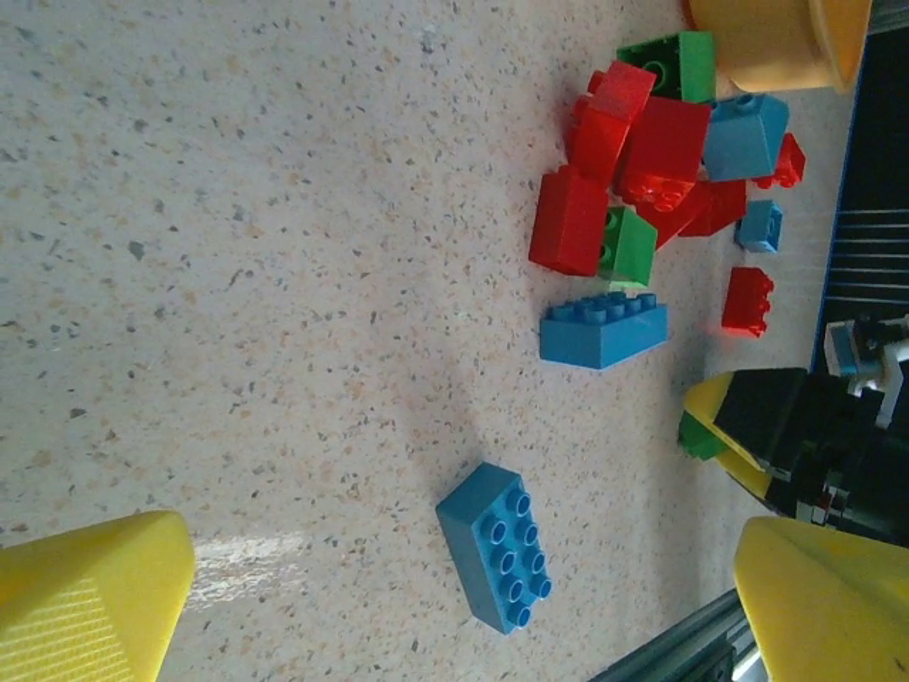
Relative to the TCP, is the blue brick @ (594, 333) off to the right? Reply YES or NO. YES
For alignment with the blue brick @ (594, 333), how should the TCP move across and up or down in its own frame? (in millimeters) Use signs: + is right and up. (54, -29)
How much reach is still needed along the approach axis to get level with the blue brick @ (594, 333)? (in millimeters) 140
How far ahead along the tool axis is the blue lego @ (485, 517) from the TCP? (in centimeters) 9
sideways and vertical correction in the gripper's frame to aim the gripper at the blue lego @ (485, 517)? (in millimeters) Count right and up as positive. (9, -81)
